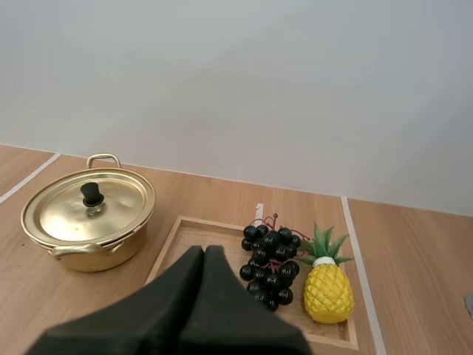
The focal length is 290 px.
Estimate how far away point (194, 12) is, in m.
0.420
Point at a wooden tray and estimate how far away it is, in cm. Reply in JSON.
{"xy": [326, 338], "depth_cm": 32.5}
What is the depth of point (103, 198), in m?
0.403
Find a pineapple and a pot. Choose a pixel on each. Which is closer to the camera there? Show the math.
Pineapple: pixel (329, 303), depth: about 32.1 cm
Pot: pixel (89, 216), depth: about 37.8 cm
Compare the depths: 32.1 < 37.8
Closer: pineapple
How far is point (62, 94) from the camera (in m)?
0.535
